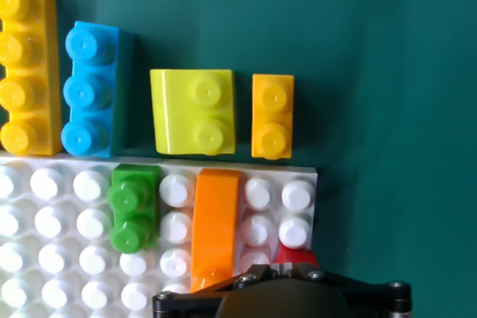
Which way should the camera turn, left or right, for the small green plastic brick at (134, 189) to still be visible after whatever is at the centre of the current view has left the frame?
Left

Which way would a fan aimed from the small green plastic brick at (134, 189) at the orange block at (215, 221) push the air, right or left as seen by the camera?
Right

